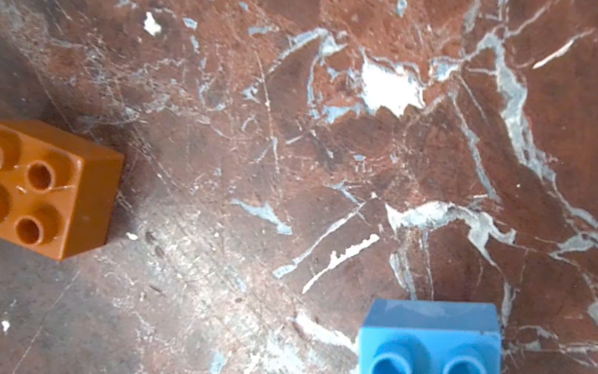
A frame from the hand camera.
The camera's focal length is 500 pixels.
1. Estimate depth: the point at (228,91). A rough figure will do. Tell me briefly.
It's about 18 cm away.
2. Which has more distance from the camera: the point at (464,335) or the point at (47,185)? Tell me briefly.
The point at (47,185) is the more distant one.
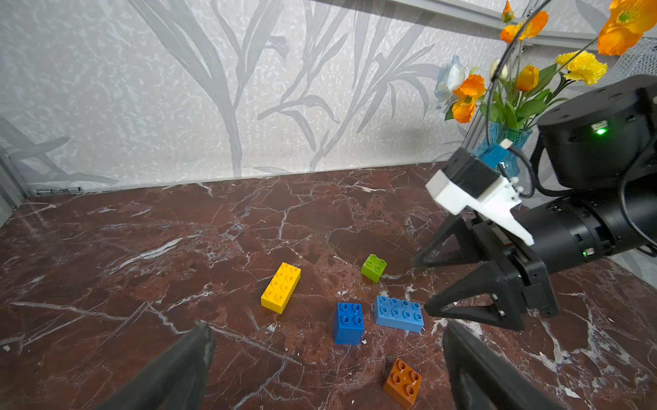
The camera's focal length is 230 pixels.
3. Estimate depth: the point at (372,171). A rough figure will do. Tell me briefly.
It's about 69 cm away.
4. Which has more distance from the camera: the point at (155,45) or the point at (284,53)? Tell me briefly.
The point at (284,53) is the more distant one.
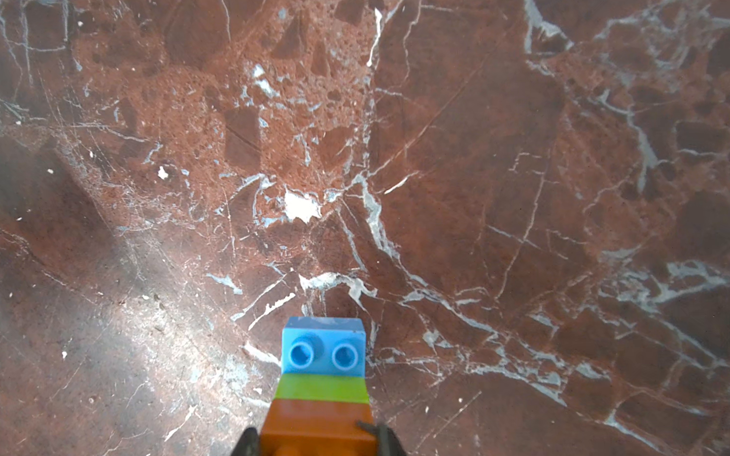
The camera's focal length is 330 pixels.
5. Estimate depth: the point at (272,429). A rough figure will do. Tell me briefly.
It's about 8 cm away.
